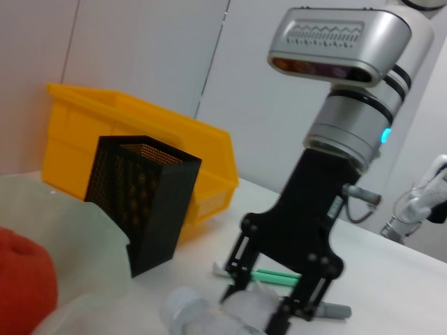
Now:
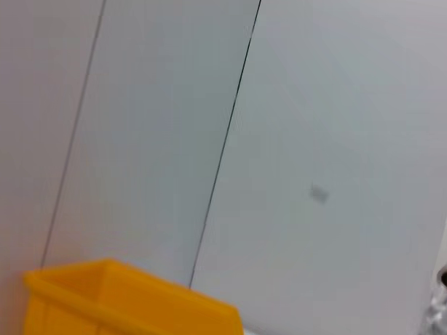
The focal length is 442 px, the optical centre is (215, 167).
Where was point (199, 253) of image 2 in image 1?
[197, 110]
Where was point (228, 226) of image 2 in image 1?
[226, 86]
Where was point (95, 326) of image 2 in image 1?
[110, 127]
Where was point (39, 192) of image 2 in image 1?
[57, 12]
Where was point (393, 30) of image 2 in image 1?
out of view
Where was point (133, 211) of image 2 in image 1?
[139, 53]
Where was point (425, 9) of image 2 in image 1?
out of view
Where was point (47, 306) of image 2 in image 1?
[69, 111]
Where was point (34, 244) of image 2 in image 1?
[54, 61]
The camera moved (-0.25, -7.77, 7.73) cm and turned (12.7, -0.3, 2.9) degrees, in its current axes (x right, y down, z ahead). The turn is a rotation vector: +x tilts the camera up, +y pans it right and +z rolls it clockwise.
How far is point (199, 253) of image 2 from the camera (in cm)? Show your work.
Same point in image 1: (197, 110)
Lens distortion: small
Without the rotation = (197, 110) rotated by (-12.7, 0.3, -2.9) degrees = (199, 209)
Disparity in y = 209 - 253 = -44 px
Pixels from centre = 209 - 167 = 42 px
Depth = (focal length * move down - pixels from centre * move ahead) / disparity = (442 * (-7.77) - 42 * 7.73) / (-44) = (-3434.34 - 324.66) / (-44) = -3759 / (-44) = 85.4 cm
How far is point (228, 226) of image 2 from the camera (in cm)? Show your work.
Same point in image 1: (226, 86)
Lens distortion: small
Without the rotation = (226, 86) rotated by (-12.7, 0.3, -2.9) degrees = (227, 184)
Disparity in y = 184 - 226 = -42 px
Pixels from centre = 184 - 167 = 17 px
Depth = (focal length * move down - pixels from centre * move ahead) / disparity = (442 * (-7.77) - 17 * 7.73) / (-42) = (-3434.34 - 131.41) / (-42) = -3565.75 / (-42) = 84.9 cm
